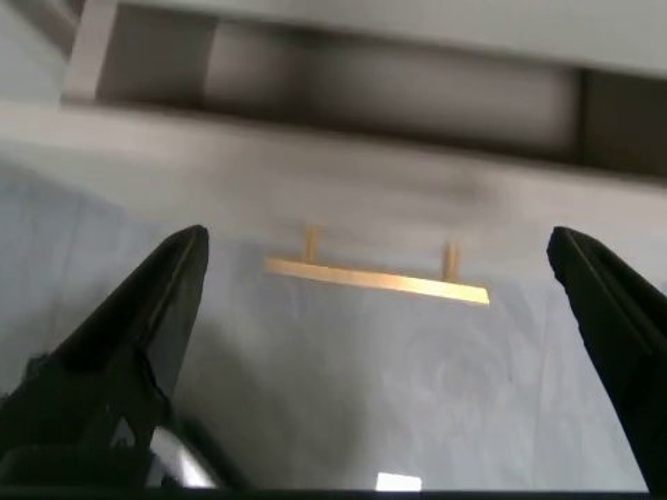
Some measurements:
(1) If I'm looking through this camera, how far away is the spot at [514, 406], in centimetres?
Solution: 67.9 cm
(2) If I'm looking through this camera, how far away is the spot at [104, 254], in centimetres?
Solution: 73.1 cm
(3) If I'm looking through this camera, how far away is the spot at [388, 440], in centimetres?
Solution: 69.4 cm
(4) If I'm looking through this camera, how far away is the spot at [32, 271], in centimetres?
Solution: 73.7 cm
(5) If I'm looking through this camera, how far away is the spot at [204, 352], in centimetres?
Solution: 70.1 cm
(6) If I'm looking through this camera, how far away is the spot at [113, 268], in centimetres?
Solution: 72.8 cm
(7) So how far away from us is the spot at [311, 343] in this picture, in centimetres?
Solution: 70.7 cm
